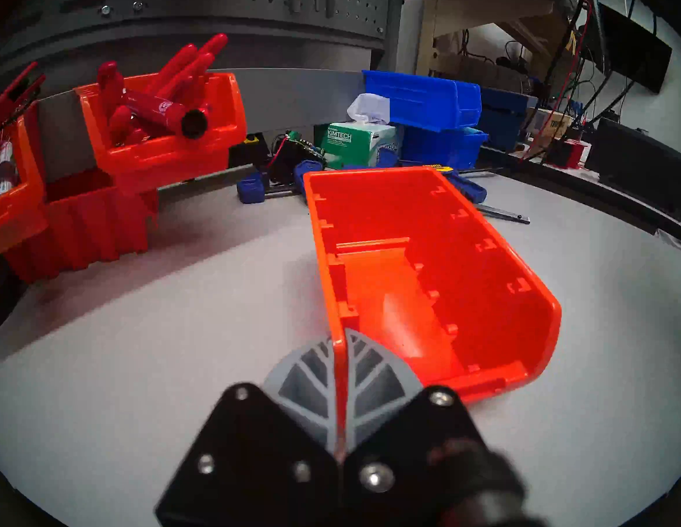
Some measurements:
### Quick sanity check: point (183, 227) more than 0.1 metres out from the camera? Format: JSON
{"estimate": true}

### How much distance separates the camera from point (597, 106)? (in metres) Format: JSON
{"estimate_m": 1.384}

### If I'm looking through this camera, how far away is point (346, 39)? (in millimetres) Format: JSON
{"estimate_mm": 437}

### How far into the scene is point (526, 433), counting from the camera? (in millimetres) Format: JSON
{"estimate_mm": 140}

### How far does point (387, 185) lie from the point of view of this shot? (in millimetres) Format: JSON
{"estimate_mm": 233}

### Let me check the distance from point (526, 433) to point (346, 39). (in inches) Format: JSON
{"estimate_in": 22.5}

